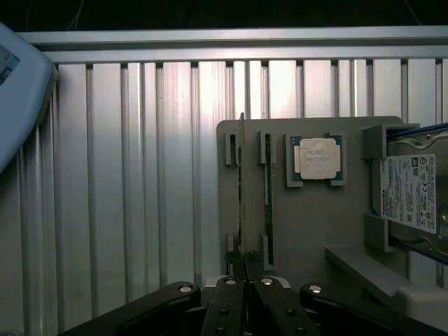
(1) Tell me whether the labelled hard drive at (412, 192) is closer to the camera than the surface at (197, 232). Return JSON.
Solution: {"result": true}
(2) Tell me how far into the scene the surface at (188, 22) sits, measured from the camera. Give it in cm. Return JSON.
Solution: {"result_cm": 113.1}
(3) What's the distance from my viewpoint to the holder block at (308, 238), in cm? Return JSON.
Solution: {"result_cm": 30.4}
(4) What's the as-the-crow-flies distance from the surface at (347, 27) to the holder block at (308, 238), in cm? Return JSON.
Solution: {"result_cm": 24.4}
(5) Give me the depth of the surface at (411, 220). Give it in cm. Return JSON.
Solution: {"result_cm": 23.4}
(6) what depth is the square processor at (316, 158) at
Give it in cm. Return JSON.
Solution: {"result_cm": 29.1}
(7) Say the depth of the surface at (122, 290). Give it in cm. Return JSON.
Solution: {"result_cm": 31.3}
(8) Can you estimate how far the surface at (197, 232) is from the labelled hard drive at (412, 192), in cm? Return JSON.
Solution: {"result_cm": 21.4}
